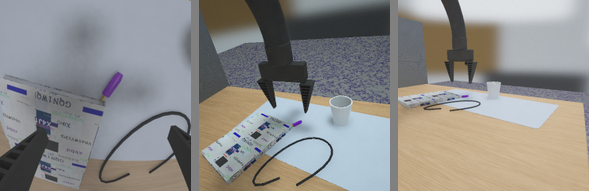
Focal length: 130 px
**Question:** From the camera, how far is the book at [60, 122], in meters?
**Answer:** It's roughly 0.170 m from the lens.

**Question:** How far away from the viewer does the spot at [82, 122] sit, in meters?
**Answer:** 0.167 m or so.

**Question:** Give me the range from the camera to the plug at [111, 86]. [meters]
**Answer:** Its depth is about 0.149 m.

**Question:** Estimate the distance between the camera and the spot at [148, 26]. [meters]
**Answer:** The camera is 0.127 m from the spot at [148, 26].

**Question:** Distance from the book at [60, 122] to the spot at [155, 57], in meters?
**Answer:** Roughly 0.152 m in a straight line.

**Question:** distance the spot at [18, 34] and the plug at [111, 86]
[meters]
**Answer:** Roughly 0.149 m in a straight line.

